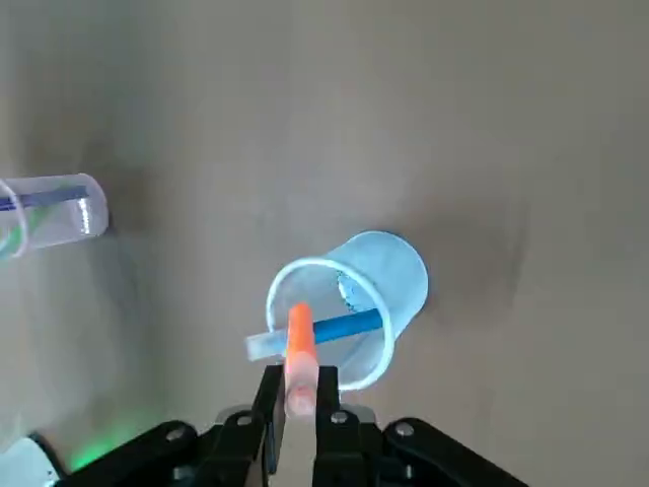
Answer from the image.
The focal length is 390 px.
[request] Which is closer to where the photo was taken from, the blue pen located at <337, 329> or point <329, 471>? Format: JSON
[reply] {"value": "point <329, 471>"}
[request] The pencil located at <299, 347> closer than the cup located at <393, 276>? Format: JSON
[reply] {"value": true}
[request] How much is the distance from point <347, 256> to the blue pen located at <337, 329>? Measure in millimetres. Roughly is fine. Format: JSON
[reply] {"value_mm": 52}
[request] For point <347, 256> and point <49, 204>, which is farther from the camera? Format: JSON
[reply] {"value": "point <49, 204>"}
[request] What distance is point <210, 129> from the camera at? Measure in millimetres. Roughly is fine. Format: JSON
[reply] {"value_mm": 373}
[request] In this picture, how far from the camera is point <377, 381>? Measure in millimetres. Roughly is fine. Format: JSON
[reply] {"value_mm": 352}
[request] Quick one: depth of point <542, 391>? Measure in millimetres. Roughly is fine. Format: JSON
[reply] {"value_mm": 285}
